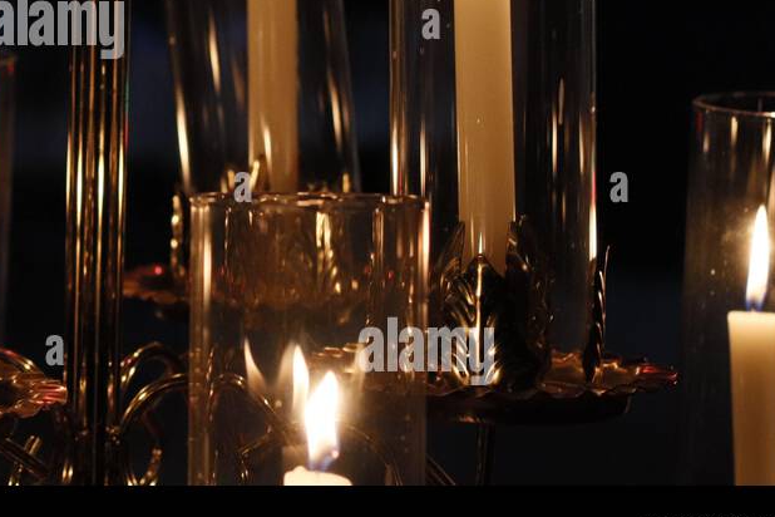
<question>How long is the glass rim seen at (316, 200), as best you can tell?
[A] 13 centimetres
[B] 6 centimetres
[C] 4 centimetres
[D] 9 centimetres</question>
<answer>D</answer>
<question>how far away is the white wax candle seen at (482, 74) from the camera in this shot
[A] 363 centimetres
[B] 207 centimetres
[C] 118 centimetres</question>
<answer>C</answer>
